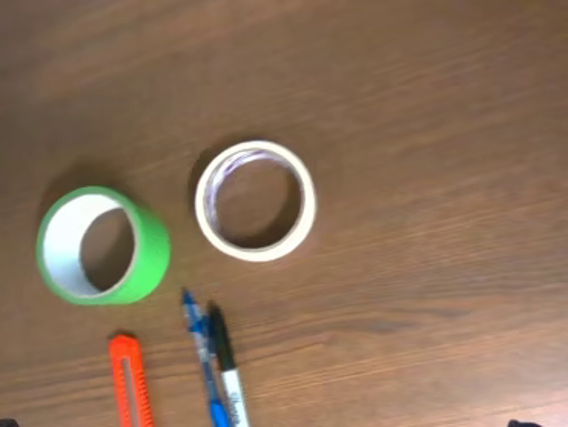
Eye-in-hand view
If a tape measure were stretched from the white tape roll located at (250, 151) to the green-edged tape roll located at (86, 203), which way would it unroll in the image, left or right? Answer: left
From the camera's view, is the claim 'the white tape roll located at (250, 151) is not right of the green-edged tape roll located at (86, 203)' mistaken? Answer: yes
